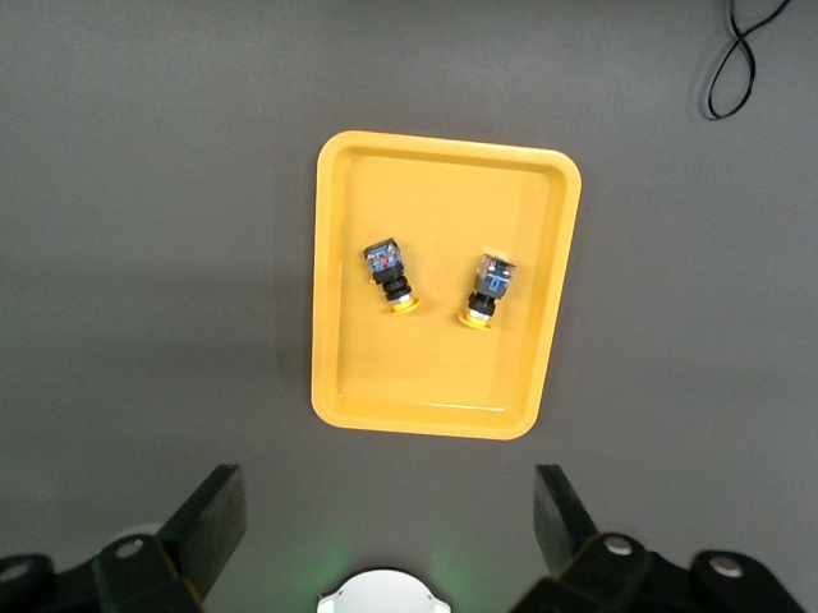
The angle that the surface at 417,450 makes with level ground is 0°.
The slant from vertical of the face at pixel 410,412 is 29°.
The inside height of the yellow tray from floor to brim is 1.0 inches.
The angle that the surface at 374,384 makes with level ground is 1°.
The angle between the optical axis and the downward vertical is 18°.
